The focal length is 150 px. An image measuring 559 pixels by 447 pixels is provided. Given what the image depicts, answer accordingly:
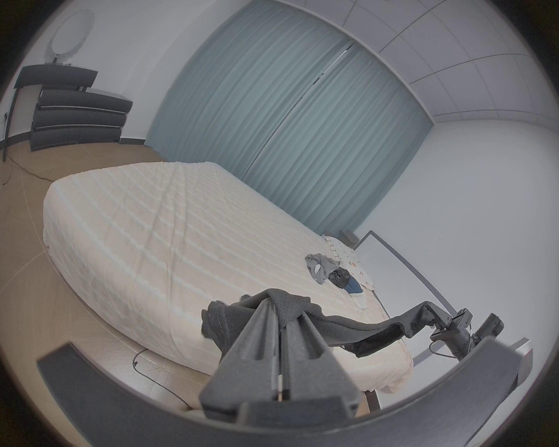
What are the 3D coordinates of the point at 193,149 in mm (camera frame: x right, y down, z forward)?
(-1107, -965, 1681)

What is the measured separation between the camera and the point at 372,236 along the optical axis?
1.680 meters

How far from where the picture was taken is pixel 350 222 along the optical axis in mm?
2041

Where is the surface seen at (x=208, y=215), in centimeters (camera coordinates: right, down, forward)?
(-32.4, -3.8, 66.1)

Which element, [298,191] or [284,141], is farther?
[298,191]

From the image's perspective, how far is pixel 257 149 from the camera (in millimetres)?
1697

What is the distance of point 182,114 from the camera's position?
4.890 ft

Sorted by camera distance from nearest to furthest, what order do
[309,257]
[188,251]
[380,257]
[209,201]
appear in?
1. [188,251]
2. [209,201]
3. [309,257]
4. [380,257]

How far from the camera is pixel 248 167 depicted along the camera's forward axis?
1.776 m

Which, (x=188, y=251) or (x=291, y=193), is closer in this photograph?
(x=188, y=251)

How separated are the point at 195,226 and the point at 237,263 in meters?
0.217

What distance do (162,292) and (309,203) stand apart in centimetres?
183.9

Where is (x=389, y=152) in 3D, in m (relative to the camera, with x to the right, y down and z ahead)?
(1.503, -0.961, 1.648)

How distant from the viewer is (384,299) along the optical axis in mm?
1081

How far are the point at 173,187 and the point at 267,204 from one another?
0.918 meters

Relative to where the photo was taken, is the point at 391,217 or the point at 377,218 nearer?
the point at 391,217

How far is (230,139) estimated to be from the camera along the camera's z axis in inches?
64.90

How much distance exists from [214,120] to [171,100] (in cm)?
78.0

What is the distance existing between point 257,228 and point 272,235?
11.5cm

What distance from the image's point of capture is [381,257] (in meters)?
1.380

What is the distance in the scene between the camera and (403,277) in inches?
41.15

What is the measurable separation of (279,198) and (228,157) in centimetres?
83.3

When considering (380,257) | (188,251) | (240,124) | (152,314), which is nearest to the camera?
(152,314)
